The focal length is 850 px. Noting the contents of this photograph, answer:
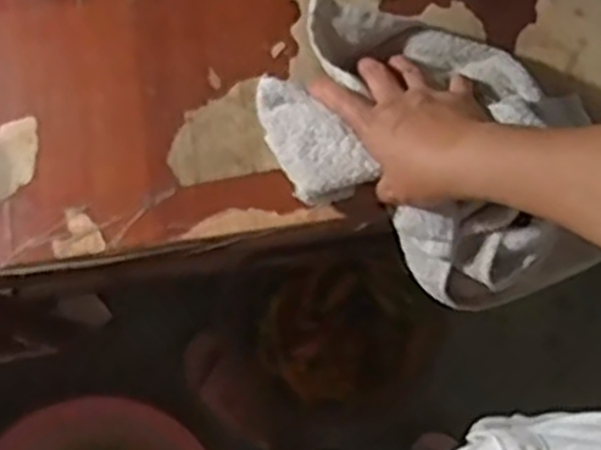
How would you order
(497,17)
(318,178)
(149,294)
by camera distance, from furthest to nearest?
(149,294) > (497,17) > (318,178)

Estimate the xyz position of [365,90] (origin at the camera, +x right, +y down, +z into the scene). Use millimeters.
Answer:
(46, -95, 594)

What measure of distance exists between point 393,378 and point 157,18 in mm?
744

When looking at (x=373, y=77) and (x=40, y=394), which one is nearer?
(x=373, y=77)

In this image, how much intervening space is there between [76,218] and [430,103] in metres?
0.272

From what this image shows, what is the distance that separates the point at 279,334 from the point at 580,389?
438mm

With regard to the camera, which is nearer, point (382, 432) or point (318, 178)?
point (318, 178)

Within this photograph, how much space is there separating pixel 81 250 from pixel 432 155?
26.9 cm

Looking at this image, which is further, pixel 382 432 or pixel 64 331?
pixel 382 432

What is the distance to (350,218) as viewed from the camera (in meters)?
0.624

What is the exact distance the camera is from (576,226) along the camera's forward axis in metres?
0.445

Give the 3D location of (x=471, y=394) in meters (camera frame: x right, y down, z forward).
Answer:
(0.249, 0.245, 1.252)

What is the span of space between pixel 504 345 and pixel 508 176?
0.811 meters

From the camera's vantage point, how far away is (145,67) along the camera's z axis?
0.653 metres

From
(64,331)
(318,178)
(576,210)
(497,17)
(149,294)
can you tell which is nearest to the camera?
(576,210)

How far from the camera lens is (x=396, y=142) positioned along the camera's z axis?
0.551 metres

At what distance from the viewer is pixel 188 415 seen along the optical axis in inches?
49.39

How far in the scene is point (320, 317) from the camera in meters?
1.233

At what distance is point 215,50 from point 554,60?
10.34 inches

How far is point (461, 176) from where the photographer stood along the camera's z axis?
1.658 ft

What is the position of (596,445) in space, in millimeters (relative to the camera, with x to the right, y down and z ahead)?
(131, 97, 380)

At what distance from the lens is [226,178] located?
634mm

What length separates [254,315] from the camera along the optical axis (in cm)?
122.7
